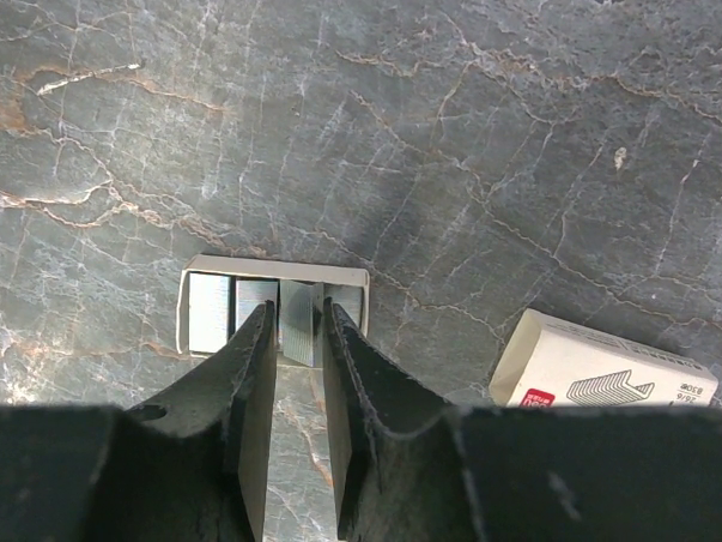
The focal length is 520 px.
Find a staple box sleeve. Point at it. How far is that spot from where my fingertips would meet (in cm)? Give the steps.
Where the fingertips would meet: pixel (298, 314), depth ~ 15.0 cm
Staple box sleeve: pixel (605, 369), depth ~ 14.8 cm
Forward = object depth - fingertip depth = 14.8 - 15.0 = -0.2 cm
Right of the fingertips ~ 8.8 cm
Down from the fingertips ~ 1.6 cm
Total distance = sqrt(forward**2 + right**2 + down**2) = sqrt((-0.2)**2 + 8.8**2 + 1.6**2) = 8.9 cm
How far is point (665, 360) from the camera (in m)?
0.151
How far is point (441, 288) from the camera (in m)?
0.162
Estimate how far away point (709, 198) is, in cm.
14.6
